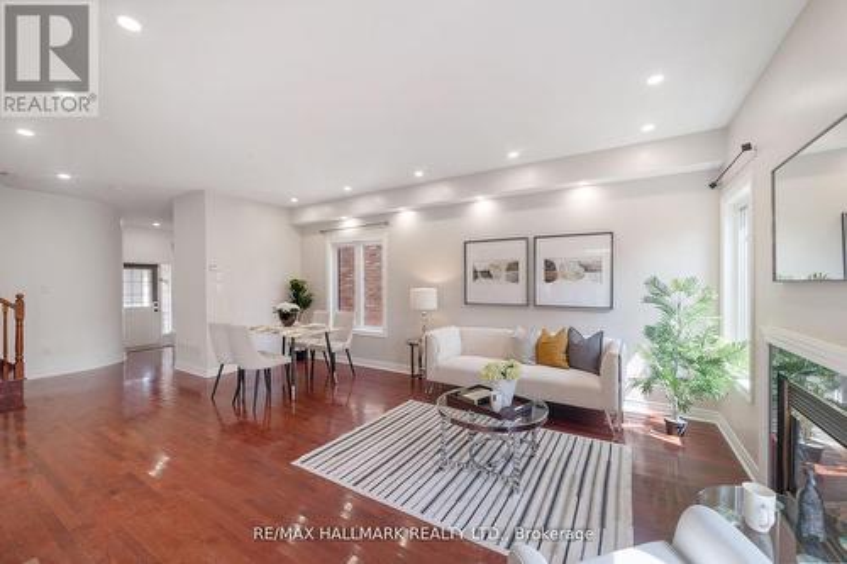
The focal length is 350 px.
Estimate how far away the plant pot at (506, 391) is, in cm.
268.8
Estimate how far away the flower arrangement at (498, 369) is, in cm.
267.4
